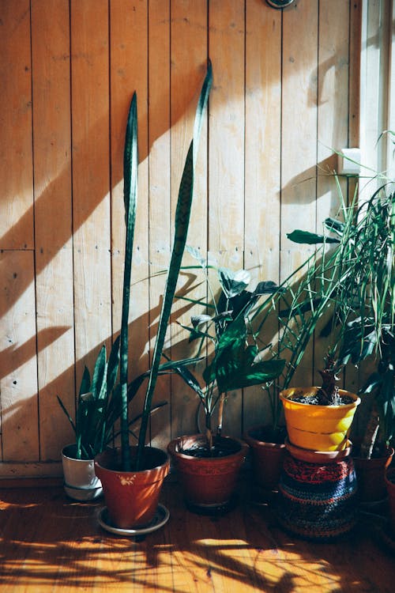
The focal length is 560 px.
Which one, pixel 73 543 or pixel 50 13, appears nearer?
pixel 73 543

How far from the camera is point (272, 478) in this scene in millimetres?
2365

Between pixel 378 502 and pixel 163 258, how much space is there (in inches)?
54.5

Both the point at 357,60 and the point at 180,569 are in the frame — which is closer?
the point at 180,569

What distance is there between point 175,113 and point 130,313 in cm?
92

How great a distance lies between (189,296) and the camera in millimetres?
2551

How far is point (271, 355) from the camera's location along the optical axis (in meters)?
2.61

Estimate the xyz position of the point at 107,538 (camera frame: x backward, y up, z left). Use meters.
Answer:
(-2.06, -0.89, 0.33)

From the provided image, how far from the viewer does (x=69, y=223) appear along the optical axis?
2490 millimetres

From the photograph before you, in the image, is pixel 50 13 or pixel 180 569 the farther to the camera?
pixel 50 13

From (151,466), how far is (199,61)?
5.75 ft

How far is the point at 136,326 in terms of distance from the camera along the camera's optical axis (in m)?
2.54

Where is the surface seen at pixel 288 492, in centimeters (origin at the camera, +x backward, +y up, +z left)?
(-210, -74, -34)

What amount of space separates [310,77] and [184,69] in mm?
573

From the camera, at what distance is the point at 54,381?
99.8 inches

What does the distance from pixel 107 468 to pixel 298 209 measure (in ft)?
4.61

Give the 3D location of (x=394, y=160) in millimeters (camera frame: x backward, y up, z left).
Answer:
(-2531, 620, -897)

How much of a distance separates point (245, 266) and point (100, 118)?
3.04ft

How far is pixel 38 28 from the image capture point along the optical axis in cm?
242

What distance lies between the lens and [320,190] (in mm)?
2562

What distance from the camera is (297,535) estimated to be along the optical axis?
2061 millimetres
